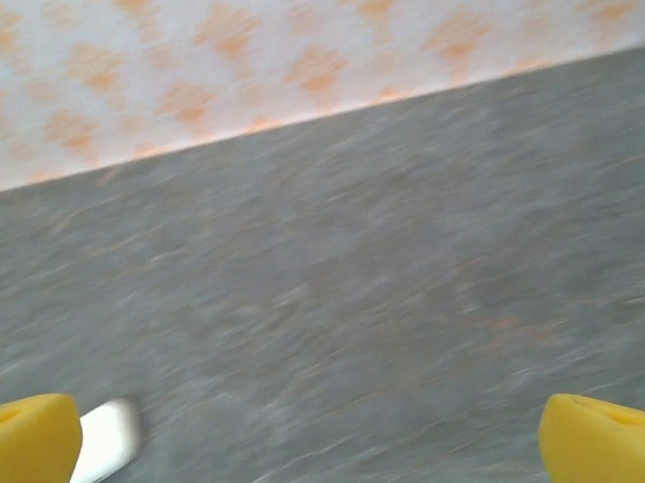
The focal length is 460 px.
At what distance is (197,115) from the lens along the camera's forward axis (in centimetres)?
50.2

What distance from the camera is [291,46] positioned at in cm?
45.0

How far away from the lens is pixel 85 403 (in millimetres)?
326

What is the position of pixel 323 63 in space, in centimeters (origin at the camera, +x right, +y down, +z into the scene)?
(0.1, -17.9, 46.4)

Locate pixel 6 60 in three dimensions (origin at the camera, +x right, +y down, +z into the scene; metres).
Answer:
(-0.315, -0.180, 0.446)

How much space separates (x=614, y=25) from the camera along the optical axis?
449 mm

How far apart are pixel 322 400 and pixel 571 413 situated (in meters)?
0.222

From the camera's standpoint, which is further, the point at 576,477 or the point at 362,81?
the point at 362,81

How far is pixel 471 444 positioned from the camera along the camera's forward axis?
0.256 meters

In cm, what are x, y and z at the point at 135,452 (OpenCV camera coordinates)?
(-12.2, 13.7, 29.5)

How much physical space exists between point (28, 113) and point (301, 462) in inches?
18.26

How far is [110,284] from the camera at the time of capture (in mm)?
397

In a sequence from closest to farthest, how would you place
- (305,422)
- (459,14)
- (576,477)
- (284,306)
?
(576,477), (305,422), (284,306), (459,14)

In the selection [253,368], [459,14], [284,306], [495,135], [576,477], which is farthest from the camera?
[459,14]

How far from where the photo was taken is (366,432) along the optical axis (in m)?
0.272

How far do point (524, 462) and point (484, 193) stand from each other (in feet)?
0.647

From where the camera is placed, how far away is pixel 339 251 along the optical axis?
36.3 cm

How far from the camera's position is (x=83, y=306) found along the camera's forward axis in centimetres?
38.7

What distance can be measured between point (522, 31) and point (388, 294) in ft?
1.003

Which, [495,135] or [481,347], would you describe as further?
[495,135]

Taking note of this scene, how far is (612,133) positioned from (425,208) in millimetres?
164

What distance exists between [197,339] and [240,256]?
0.078m

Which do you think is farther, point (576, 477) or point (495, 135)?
point (495, 135)
